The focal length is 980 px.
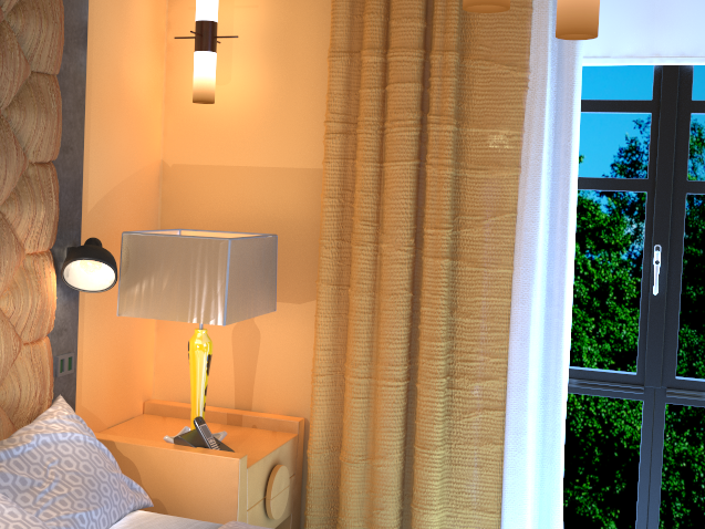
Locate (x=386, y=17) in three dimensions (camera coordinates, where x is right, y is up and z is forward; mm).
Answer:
(126, 915, 3622)

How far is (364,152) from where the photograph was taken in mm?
3626

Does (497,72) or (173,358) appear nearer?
(497,72)

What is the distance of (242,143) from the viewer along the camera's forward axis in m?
4.00

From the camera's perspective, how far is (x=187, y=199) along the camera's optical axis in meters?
4.08

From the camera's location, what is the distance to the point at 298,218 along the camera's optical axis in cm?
395

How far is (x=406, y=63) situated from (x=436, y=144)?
0.31 metres

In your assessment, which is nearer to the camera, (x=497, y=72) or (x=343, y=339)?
(x=497, y=72)

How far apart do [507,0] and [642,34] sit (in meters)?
2.16

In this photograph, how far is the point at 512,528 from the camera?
3.61 meters

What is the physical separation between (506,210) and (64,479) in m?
1.77

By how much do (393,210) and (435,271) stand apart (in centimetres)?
27

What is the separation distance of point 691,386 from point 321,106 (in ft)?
5.80

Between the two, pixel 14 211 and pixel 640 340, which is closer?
pixel 14 211

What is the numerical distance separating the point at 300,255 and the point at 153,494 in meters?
1.11

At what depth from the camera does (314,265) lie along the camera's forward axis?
394 cm

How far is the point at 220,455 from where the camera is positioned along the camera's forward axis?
3344 mm

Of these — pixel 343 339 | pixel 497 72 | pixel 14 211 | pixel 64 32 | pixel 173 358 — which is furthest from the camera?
pixel 173 358

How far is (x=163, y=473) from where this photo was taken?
11.2ft

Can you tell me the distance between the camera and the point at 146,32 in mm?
3905

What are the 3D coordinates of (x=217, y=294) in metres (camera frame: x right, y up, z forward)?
(-0.46, -0.10, 3.31)

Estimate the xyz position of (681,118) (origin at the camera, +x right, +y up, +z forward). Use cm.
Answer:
(123, 55, 377)

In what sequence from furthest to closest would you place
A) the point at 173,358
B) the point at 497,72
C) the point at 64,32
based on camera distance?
the point at 173,358 > the point at 497,72 > the point at 64,32
